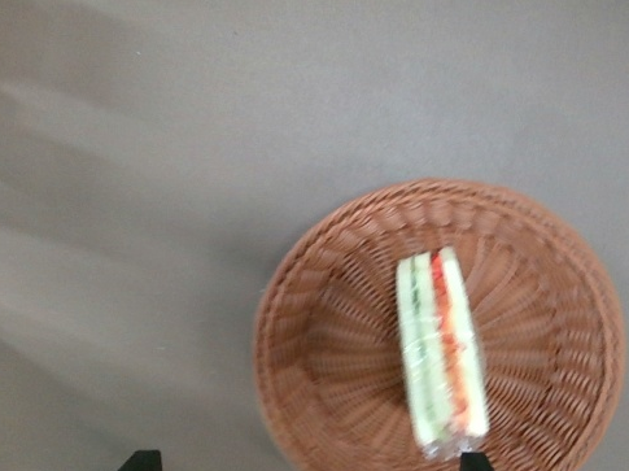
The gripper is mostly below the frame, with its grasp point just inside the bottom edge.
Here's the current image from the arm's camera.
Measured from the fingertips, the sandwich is 207mm away.
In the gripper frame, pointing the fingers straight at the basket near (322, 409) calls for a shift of 13mm left and 96mm down.
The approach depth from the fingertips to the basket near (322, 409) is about 279mm.
